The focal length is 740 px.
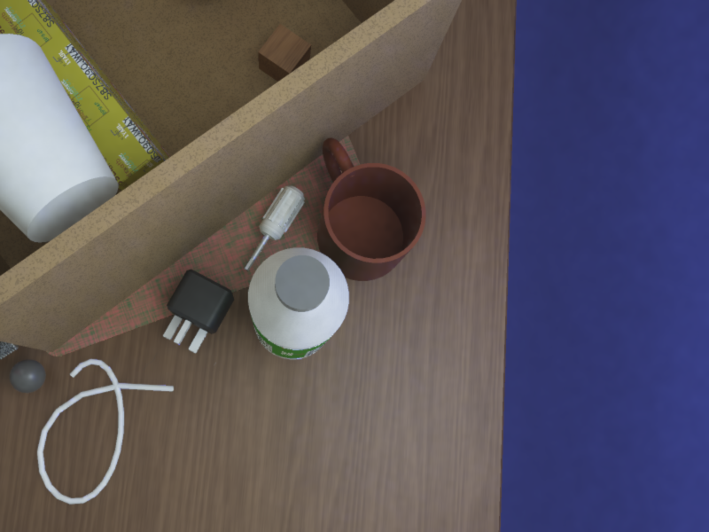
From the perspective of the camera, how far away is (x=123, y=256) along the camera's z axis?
486mm

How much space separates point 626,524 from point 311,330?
0.46 meters

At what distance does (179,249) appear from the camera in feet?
1.86

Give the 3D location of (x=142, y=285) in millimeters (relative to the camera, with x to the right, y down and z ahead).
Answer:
(-167, 15, 581)

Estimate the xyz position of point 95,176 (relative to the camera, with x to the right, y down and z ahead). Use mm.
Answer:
(-156, -54, 444)

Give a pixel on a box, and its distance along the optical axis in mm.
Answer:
[88,90], 510 mm

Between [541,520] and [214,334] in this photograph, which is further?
[541,520]

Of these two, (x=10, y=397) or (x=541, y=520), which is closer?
(x=10, y=397)

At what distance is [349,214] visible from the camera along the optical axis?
0.61 metres

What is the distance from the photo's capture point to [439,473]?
58.6 centimetres

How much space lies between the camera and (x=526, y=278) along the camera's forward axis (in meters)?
1.08

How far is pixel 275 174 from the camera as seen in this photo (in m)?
0.57

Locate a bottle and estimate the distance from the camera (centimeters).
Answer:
[299,297], 40.1 centimeters

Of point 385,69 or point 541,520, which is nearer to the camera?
point 385,69

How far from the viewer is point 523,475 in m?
1.03

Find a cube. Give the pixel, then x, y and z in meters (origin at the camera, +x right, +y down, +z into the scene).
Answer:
[283,53], at (-0.058, -0.172, 0.596)

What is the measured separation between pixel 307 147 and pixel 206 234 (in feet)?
0.35

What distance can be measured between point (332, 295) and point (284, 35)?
0.27 m

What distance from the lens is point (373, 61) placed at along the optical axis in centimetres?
49.6

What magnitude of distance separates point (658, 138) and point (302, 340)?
0.47 metres
